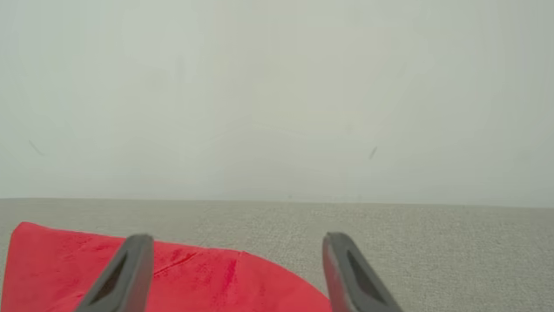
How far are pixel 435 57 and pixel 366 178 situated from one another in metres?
0.170

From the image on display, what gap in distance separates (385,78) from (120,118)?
384mm

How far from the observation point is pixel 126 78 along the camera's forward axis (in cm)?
61.3

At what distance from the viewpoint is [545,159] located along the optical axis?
519 millimetres

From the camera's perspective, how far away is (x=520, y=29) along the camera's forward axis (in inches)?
18.86

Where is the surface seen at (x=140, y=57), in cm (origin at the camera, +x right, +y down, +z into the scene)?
(-19.0, -13.7, 59.6)

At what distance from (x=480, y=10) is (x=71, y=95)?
0.560 m

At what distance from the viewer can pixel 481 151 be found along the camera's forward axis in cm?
53.4

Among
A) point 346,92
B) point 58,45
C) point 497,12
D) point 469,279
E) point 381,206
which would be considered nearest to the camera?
point 469,279

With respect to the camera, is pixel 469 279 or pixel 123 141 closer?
pixel 469 279

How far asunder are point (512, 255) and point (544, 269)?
0.079 ft

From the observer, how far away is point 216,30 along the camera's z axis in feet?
1.829

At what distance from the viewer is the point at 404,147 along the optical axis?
555mm

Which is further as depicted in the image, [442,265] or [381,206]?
[381,206]

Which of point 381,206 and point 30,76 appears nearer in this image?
point 381,206

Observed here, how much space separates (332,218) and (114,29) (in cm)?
40.5

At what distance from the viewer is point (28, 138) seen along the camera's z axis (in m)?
0.700

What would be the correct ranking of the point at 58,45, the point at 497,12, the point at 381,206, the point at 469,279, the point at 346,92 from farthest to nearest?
1. the point at 58,45
2. the point at 346,92
3. the point at 497,12
4. the point at 381,206
5. the point at 469,279

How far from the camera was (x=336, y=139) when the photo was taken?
0.572 m

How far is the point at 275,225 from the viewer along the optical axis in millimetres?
401

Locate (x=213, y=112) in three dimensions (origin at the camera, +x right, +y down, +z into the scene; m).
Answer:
(-0.089, -0.059, 0.600)

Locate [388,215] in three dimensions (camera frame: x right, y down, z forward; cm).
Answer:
(10.4, 5.7, 40.5)

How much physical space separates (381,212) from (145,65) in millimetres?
384
